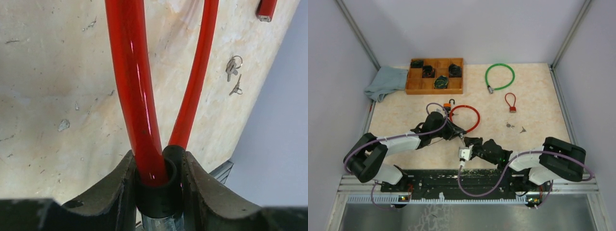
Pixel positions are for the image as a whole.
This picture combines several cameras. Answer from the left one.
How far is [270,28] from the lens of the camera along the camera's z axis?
46.3 cm

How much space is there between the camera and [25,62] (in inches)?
4.97

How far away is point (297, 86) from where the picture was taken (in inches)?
24.83

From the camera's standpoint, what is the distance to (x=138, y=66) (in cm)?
9.9

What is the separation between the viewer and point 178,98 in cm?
27.8

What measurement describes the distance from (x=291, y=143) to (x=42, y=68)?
0.675 metres

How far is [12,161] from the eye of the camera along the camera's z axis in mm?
143

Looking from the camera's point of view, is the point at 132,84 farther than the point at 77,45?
No

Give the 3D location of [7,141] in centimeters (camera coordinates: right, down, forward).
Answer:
(-8.0, 1.4, 13.5)

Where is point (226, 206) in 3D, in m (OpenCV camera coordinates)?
(0.020, 0.026, 0.068)

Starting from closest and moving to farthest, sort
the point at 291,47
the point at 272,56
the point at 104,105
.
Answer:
the point at 104,105 < the point at 272,56 < the point at 291,47

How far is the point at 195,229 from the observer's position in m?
0.075

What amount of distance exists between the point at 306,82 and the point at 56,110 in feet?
2.141

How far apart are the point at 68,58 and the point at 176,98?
15.0 centimetres

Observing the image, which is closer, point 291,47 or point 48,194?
point 48,194

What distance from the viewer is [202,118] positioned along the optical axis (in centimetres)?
37.4

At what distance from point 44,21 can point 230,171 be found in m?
0.718
